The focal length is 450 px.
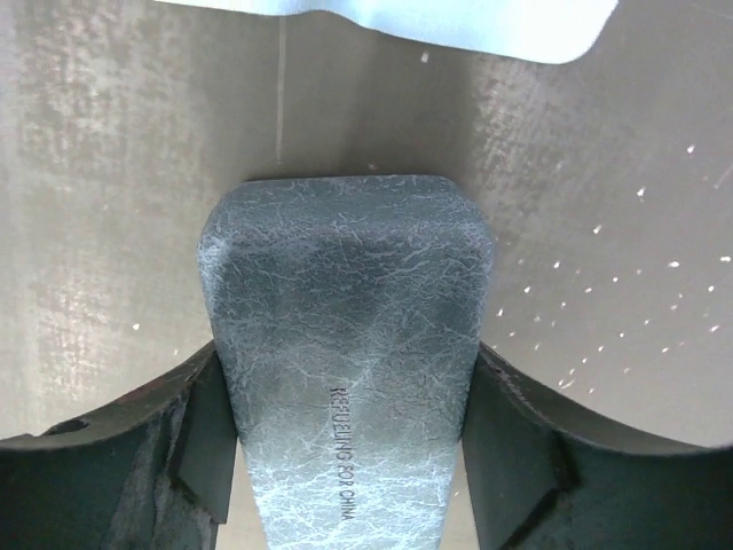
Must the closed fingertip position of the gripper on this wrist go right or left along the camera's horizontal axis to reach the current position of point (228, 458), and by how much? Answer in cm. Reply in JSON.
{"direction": "left", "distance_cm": 3.2}

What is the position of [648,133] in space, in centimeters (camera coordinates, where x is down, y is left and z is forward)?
(-3.8, -7.4, 11.7)

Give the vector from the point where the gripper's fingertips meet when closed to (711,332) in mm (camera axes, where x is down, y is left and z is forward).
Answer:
(-1, -126, 8)

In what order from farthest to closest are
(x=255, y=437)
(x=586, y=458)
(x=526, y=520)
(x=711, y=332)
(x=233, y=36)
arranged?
(x=711, y=332) > (x=255, y=437) > (x=233, y=36) > (x=526, y=520) > (x=586, y=458)

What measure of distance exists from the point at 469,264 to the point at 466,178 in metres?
0.04

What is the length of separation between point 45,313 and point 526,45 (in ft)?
0.53

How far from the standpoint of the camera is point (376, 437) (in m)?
0.12

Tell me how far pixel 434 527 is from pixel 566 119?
0.13m

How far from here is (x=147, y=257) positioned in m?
0.13

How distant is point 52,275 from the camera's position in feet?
0.45

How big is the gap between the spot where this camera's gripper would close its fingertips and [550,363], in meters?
0.07

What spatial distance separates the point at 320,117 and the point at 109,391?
0.13m

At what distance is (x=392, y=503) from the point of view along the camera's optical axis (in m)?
0.14

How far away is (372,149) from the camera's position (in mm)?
118

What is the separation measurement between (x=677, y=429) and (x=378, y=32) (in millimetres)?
195

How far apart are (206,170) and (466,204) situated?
6.9cm

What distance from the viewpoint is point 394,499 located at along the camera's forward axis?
14.2 cm

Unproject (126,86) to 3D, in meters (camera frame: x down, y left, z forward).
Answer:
(-0.047, 0.058, 0.108)

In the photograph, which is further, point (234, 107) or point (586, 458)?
point (234, 107)

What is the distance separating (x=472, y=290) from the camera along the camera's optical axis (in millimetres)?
100

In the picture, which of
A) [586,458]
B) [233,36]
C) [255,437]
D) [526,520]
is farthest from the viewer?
[255,437]

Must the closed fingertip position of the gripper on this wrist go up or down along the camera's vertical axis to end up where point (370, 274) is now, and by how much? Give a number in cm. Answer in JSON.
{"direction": "up", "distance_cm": 2.1}

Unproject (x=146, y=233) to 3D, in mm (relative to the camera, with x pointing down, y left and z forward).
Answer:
(-13, 64, 130)

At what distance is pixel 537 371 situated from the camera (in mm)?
166

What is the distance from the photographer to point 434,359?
11.0 centimetres

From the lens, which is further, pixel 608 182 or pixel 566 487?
pixel 608 182

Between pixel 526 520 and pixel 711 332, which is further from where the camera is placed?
pixel 711 332
